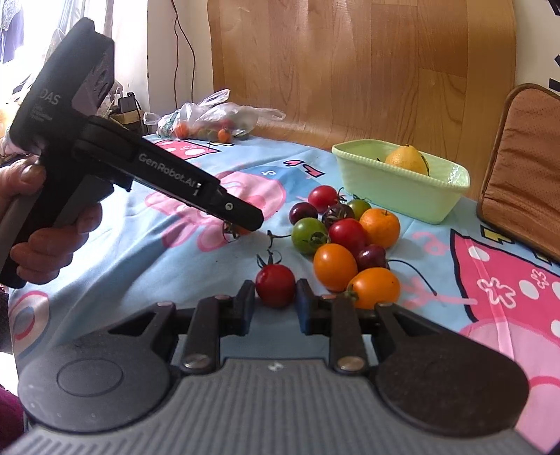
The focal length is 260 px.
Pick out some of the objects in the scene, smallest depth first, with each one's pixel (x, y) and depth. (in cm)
orange cherry tomato: [371, 287], 14.4 cm
orange cherry tomato: [334, 266], 16.4 cm
dark purple cherry tomato: [373, 256], 16.9 cm
green cherry tomato: [308, 234], 19.4 cm
dark purple cherry tomato: [337, 212], 21.8 cm
green cherry tomato: [359, 207], 23.3 cm
dark purple cherry tomato: [300, 210], 23.3 cm
light green plastic basket: [365, 174], 27.5 cm
yellow fruit: [407, 157], 30.3 cm
clear plastic bag: [212, 119], 52.5 cm
orange cherry tomato: [224, 136], 52.7 cm
orange cherry tomato: [181, 131], 55.0 cm
clear plastic bag: [110, 100], 73.8 cm

